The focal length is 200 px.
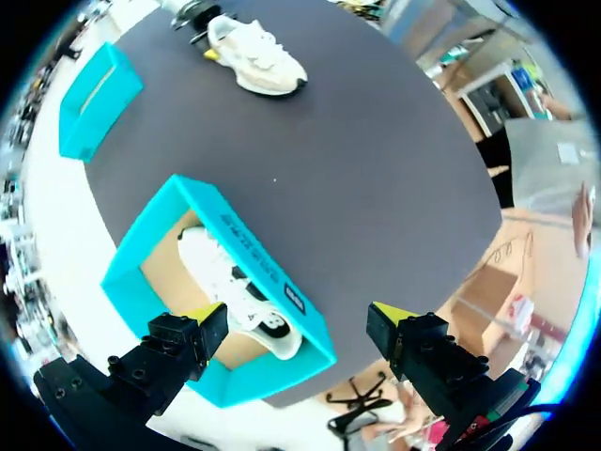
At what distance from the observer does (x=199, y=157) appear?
353mm

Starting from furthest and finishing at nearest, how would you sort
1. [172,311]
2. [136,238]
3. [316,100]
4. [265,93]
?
1. [172,311]
2. [316,100]
3. [265,93]
4. [136,238]

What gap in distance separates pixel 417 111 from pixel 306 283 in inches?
19.14

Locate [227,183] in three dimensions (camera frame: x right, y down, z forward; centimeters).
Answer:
(-13.9, -9.0, 36.3)

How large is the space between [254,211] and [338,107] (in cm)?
27.8

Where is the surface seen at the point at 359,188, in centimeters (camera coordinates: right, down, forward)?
(11.9, -8.2, 37.5)

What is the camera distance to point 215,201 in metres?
0.313

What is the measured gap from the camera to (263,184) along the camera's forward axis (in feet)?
1.202

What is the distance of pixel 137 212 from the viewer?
35.7cm

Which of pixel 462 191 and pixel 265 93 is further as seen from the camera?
pixel 462 191

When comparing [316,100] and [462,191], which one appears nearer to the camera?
[316,100]

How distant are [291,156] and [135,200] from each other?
38.2 cm

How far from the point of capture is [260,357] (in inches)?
15.72

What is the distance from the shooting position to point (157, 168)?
34.9 centimetres

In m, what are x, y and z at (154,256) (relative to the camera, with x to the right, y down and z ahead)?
(-0.331, 0.062, 0.365)

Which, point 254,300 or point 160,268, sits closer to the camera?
point 254,300

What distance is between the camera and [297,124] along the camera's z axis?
1.167 feet

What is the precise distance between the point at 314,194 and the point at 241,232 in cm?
15.2

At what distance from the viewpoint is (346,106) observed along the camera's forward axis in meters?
0.355

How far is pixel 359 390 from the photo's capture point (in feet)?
4.281

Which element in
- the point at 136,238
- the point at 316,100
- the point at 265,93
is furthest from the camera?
the point at 316,100

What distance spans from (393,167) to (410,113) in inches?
6.40

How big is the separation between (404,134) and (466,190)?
24.0cm
